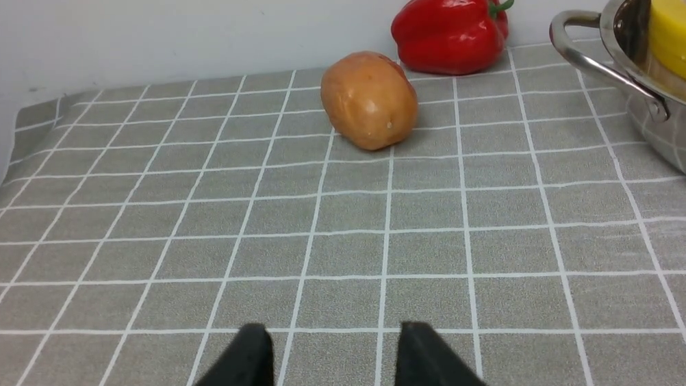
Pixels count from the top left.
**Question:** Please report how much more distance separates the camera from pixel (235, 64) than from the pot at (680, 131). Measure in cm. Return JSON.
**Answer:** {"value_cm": 20.6}

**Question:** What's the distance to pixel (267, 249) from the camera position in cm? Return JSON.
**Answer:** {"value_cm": 35.3}

